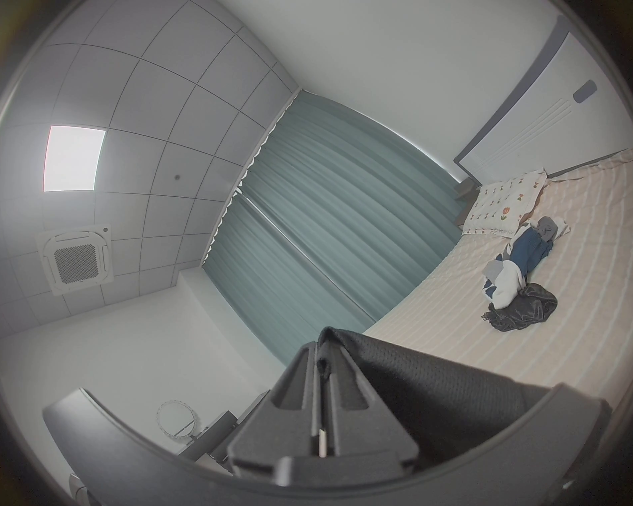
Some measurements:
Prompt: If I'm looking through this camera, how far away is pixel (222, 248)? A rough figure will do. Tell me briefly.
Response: It's 9 feet away.

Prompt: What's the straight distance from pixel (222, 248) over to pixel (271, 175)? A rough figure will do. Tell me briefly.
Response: 5 feet

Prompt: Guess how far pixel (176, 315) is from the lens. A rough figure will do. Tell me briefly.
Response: 7 feet from the camera.

